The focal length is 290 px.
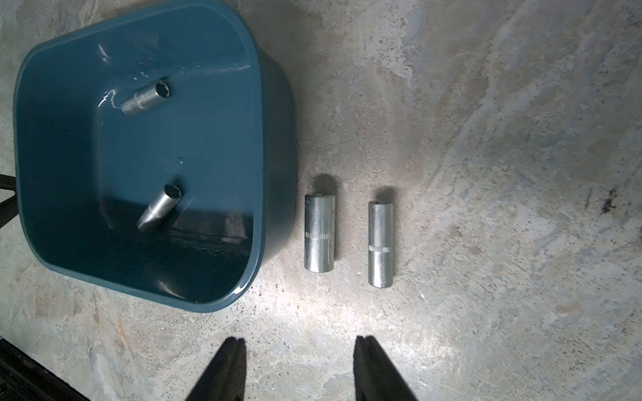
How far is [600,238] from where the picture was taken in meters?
0.155

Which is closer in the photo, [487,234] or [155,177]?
[487,234]

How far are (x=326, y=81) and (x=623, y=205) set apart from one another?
0.159 m

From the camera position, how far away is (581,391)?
0.167 meters

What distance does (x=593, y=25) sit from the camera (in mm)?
144

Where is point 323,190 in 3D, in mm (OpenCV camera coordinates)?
(1, -6, 197)

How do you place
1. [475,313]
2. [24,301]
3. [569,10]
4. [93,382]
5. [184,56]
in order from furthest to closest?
1. [24,301]
2. [93,382]
3. [184,56]
4. [475,313]
5. [569,10]

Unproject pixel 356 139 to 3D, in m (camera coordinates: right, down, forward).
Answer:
(0.022, -0.036, 0.186)

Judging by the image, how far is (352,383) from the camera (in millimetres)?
209

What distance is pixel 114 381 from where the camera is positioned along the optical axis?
0.304 m

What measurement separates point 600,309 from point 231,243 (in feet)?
0.704

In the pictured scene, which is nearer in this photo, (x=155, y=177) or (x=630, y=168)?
(x=630, y=168)

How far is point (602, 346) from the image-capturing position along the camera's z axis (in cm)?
16.1

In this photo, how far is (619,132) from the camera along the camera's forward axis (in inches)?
5.78

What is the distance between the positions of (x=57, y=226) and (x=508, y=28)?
350 millimetres

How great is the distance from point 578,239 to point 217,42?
226mm

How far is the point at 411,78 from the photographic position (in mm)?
171

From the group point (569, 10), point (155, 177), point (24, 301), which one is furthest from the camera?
point (24, 301)

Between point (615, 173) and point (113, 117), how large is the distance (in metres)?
0.347

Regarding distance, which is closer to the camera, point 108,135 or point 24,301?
point 108,135

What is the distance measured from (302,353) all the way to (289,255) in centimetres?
6.8

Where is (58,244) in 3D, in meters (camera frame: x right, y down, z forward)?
(-0.219, 0.034, 0.227)

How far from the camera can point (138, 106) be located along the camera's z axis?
23.2 cm
